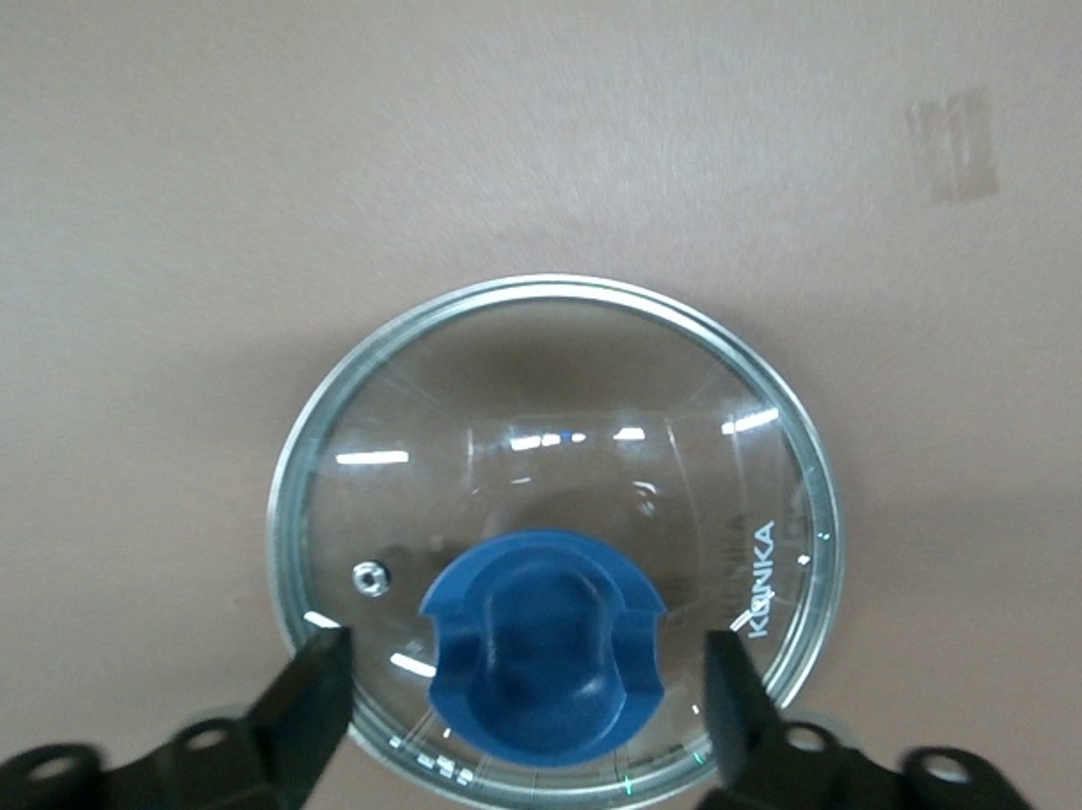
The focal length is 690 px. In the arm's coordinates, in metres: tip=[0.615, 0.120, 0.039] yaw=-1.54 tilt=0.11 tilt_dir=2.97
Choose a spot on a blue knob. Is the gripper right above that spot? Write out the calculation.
Blue knob: at (546, 677)
Going straight down, the gripper lands at: (532, 641)
Offset right in the image ≈ 0.004 m
Offset up in the image ≈ -0.009 m
Image right, in the arm's axes = (cos(yaw), sin(yaw)) = (cos(-1.54), sin(-1.54)) = (0.031, -1.000)
Image up, in the arm's axes = (-sin(yaw), cos(yaw)) = (1.000, 0.031)
Move = offset right × image right + offset up × image up = 0.004 × (0.031, -1.000) + (-0.009) × (1.000, 0.031) = (-0.009, -0.004) m
Target = tip + move = (0.615, 0.120) + (-0.009, -0.004) = (0.606, 0.116) m
Distance to move = √((-0.009)² + (-0.004)²) = 0.010 m
Lined up (within 0.02 m)? 0.010 < 0.02, so yes
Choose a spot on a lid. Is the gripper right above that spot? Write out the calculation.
Lid: at (590, 409)
Going straight down, the gripper lands at: (532, 641)
Offset right in the image ≈ 0.016 m
Offset up in the image ≈ 0.049 m
Image right, in the arm's axes = (cos(yaw), sin(yaw)) = (cos(-1.54), sin(-1.54)) = (0.031, -1.000)
Image up, in the arm's axes = (-sin(yaw), cos(yaw)) = (1.000, 0.031)
Move = offset right × image right + offset up × image up = 0.016 × (0.031, -1.000) + 0.049 × (1.000, 0.031) = (0.049, -0.014) m
Target = tip + move = (0.615, 0.120) + (0.049, -0.014) = (0.664, 0.106) m
Distance to move = √(0.049² + (-0.014)²) = 0.051 m
Lined up (within 0.02 m)? 0.051 ≥ 0.02, so no
